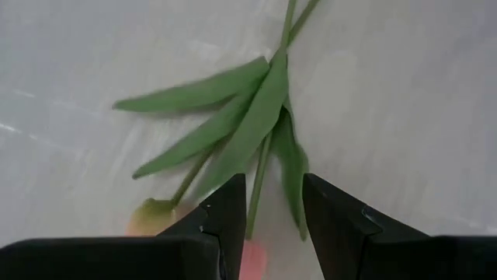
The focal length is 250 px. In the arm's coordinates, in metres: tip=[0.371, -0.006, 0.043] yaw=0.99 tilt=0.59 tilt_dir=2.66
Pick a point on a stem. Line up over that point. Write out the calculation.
Stem: pixel (266, 143)
Where the gripper would land: (273, 190)
Gap right in the image: about -0.003 m
Gap up in the image: about 0.028 m
Image right, in the arm's axes = (cos(yaw), sin(yaw)) = (cos(0.99), sin(0.99)) = (0.549, 0.836)
Image up, in the arm's axes = (-sin(yaw), cos(yaw)) = (-0.836, 0.549)
Move = gap right * image right + gap up * image up = -0.003 * (0.549, 0.836) + 0.028 * (-0.836, 0.549) = (-0.025, 0.013) m
New position = tip + move = (0.371, -0.006) + (-0.025, 0.013) = (0.346, 0.007) m
Distance to move = sqrt((-0.025)^2 + 0.013^2) = 0.028 m
Already lined up (within 0.02 m)? 0.028 >= 0.02, so no
